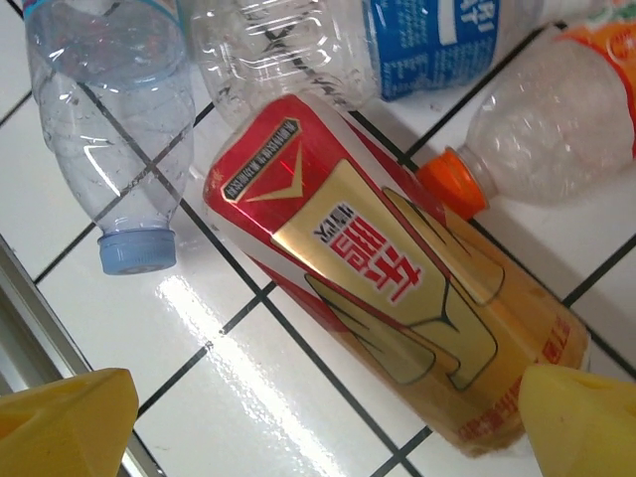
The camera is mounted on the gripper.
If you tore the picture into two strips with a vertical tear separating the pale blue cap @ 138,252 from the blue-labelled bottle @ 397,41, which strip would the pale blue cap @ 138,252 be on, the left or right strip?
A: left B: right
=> A
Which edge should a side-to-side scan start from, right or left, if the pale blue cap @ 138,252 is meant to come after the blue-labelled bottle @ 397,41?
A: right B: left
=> A
